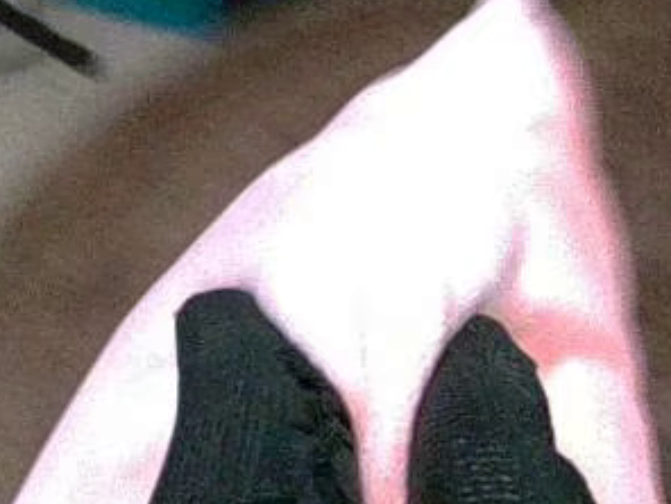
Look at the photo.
How far off is the pink pillow near (459, 237) from whoever took this picture?
A. 7.5 inches
B. 3.6 inches
Answer: B. 3.6 inches
10 inches: is the spot at pixel (551, 71) farther than that from the camera?
A. No
B. Yes
Answer: A. No
What's the camera's distance to the spot at pixel (377, 262)?
A. 3.3 inches
B. 1.8 inches
C. 0.5 inches
D. 1.0 inches
Answer: A. 3.3 inches
